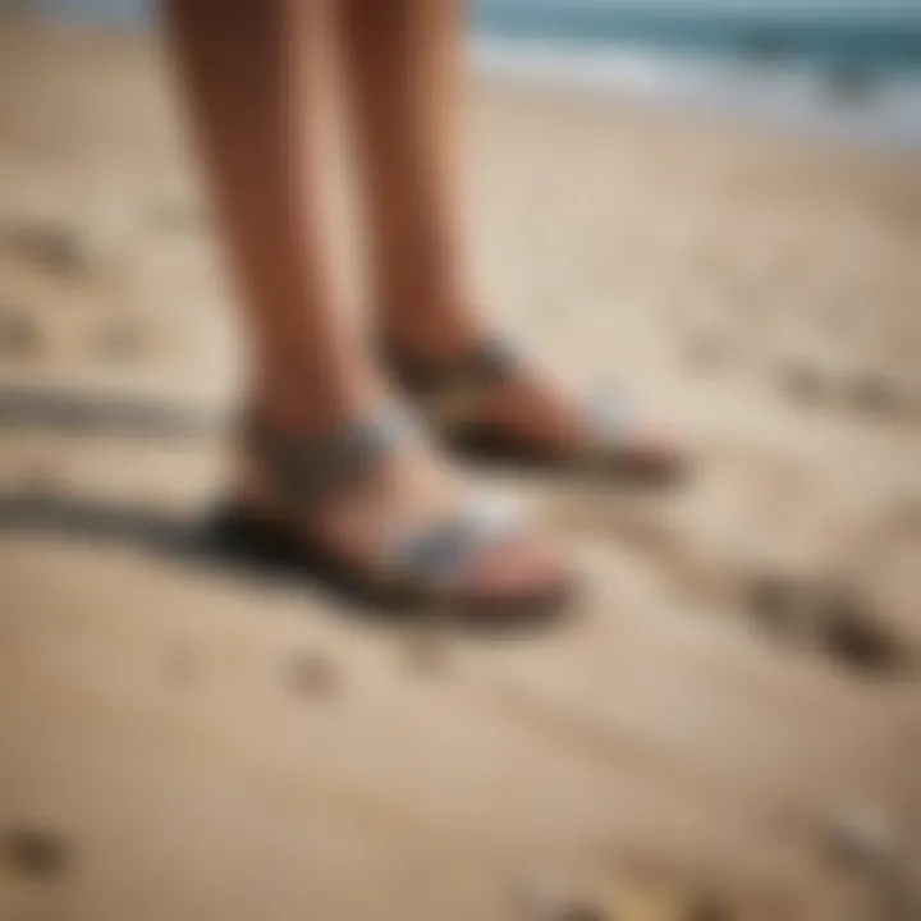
Depth reading at the silver sandal strap located at 328,453? Use m.
Answer: 1.29
Tell me the distance from the camera to the sandal located at 397,562. Use m.
Answer: 1.28
In terms of depth, which comes first from the camera: pixel 264,68 or pixel 41,486?
Answer: pixel 264,68
